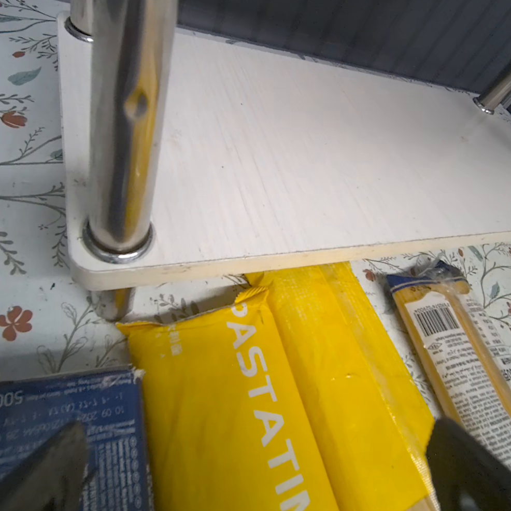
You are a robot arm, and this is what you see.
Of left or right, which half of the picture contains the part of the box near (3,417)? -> left
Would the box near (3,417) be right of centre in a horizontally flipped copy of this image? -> yes
